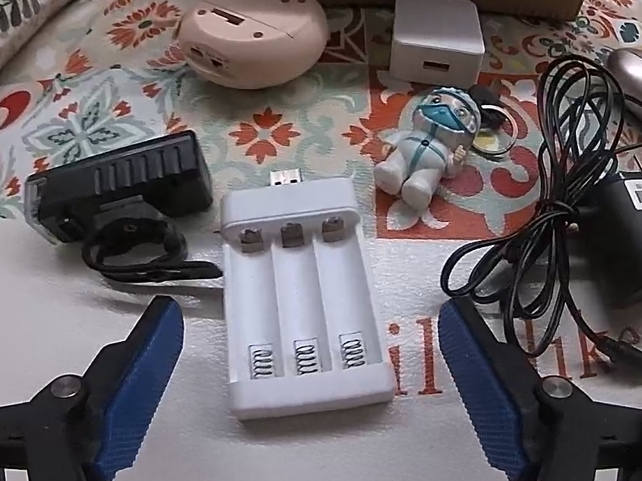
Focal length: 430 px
Down or up in the picture: which way must the white battery charger at (308, 348) go to end up at the white cube charger at (436, 40)?
=> up
The white cube charger at (436, 40) stays put while the white battery charger at (308, 348) is moved to it. Is that move closer to the camera or farther from the camera?
=> farther
Is the white cube charger at (436, 40) found to the left or right of the white battery charger at (308, 348) in this wrist-cam image?
=> right
Is the white battery charger at (308, 348) narrow enough to fit between the fingers when they open to 6 cm? Write 1 for yes and 0 for no.
=> 1
